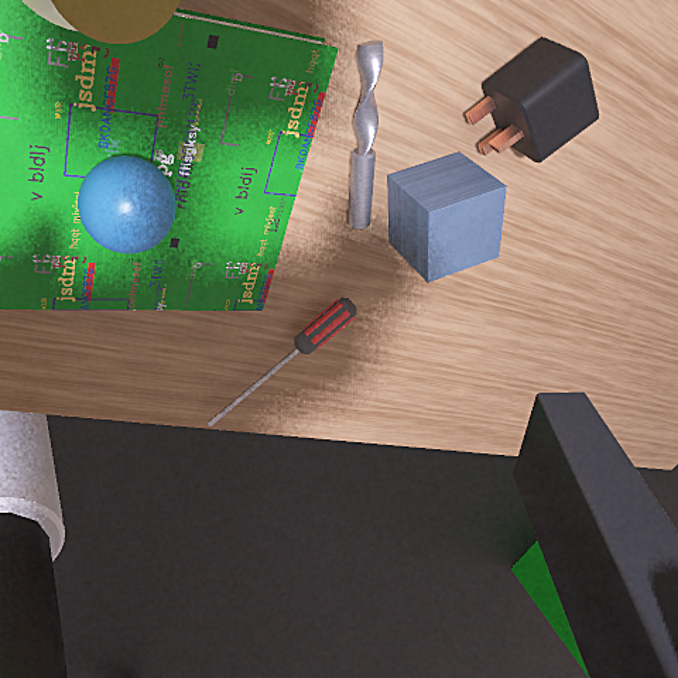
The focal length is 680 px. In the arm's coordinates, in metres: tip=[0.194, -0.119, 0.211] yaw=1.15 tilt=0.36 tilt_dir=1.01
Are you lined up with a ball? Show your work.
Ball: at (126, 204)
Spot straight below the gripper: (38, 21)
Offset right in the picture ≈ 0.015 m
Offset up in the picture ≈ -0.059 m
Picture right, in the arm's axes = (cos(yaw), sin(yaw)) = (cos(1.15), sin(1.15)) = (0.408, 0.913)
Picture up, in the arm's axes = (-sin(yaw), cos(yaw)) = (-0.913, 0.408)
Move = offset right × picture right + offset up × picture up = 0.015 × (0.408, 0.913) + (-0.059) × (-0.913, 0.408) = (0.060, -0.010) m
Target = tip + move = (0.194, -0.119) + (0.060, -0.010) = (0.254, -0.129) m
Length of the move = √(0.060² + (-0.010)²) = 0.061 m
Lined up (within 0.02 m)? 0.061 ≥ 0.02, so no
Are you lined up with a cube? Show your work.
Cube: at (445, 215)
Spot straight below the gripper: (38, 21)
Offset right in the picture ≈ 0.170 m
Offset up in the picture ≈ -0.101 m
Picture right, in the arm's axes = (cos(yaw), sin(yaw)) = (cos(1.15), sin(1.15)) = (0.408, 0.913)
Picture up, in the arm's axes = (-sin(yaw), cos(yaw)) = (-0.913, 0.408)
Move = offset right × picture right + offset up × picture up = 0.170 × (0.408, 0.913) + (-0.101) × (-0.913, 0.408) = (0.162, 0.114) m
Target = tip + move = (0.194, -0.119) + (0.162, 0.114) = (0.356, -0.005) m
Length of the move = √(0.162² + 0.114²) = 0.198 m
Lined up (within 0.02 m)? 0.198 ≥ 0.02, so no
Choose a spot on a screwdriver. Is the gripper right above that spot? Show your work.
Screwdriver: at (305, 342)
Spot straight below the gripper: (38, 21)
Offset right in the picture ≈ 0.110 m
Offset up in the picture ≈ -0.191 m
Picture right, in the arm's axes = (cos(yaw), sin(yaw)) = (cos(1.15), sin(1.15)) = (0.408, 0.913)
Picture up, in the arm's axes = (-sin(yaw), cos(yaw)) = (-0.913, 0.408)
Move = offset right × picture right + offset up × picture up = 0.110 × (0.408, 0.913) + (-0.191) × (-0.913, 0.408) = (0.219, 0.023) m
Target = tip + move = (0.194, -0.119) + (0.219, 0.023) = (0.413, -0.096) m
Length of the move = √(0.219² + 0.023²) = 0.220 m
Lined up (within 0.02 m)? 0.220 ≥ 0.02, so no
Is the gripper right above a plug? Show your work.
Plug: at (537, 100)
Spot straight below the gripper: (38, 21)
Offset right in the picture ≈ 0.217 m
Offset up in the picture ≈ -0.054 m
Picture right, in the arm's axes = (cos(yaw), sin(yaw)) = (cos(1.15), sin(1.15)) = (0.408, 0.913)
Picture up, in the arm's axes = (-sin(yaw), cos(yaw)) = (-0.913, 0.408)
Move = offset right × picture right + offset up × picture up = 0.217 × (0.408, 0.913) + (-0.054) × (-0.913, 0.408) = (0.138, 0.176) m
Target = tip + move = (0.194, -0.119) + (0.138, 0.176) = (0.332, 0.057) m
Length of the move = √(0.138² + 0.176²) = 0.224 m
Lined up (within 0.02 m)? 0.224 ≥ 0.02, so no
